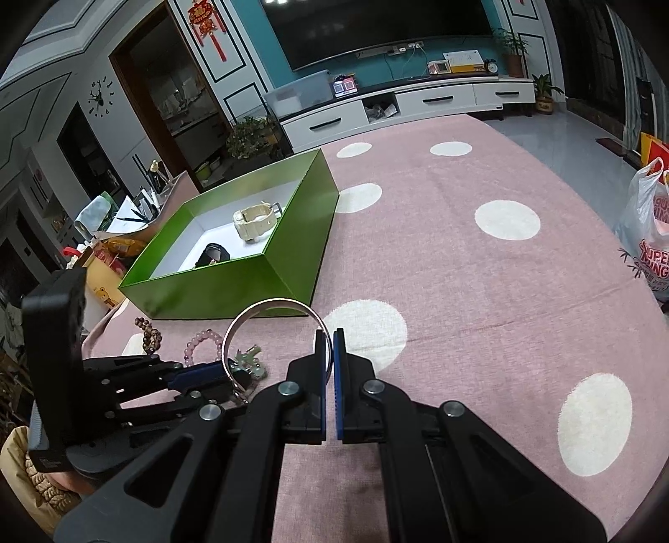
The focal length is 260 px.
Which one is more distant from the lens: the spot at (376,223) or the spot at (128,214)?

the spot at (128,214)

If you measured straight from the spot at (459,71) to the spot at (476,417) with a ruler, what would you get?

225.5 cm

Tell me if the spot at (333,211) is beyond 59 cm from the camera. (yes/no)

no

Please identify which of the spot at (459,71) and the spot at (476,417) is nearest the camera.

the spot at (476,417)

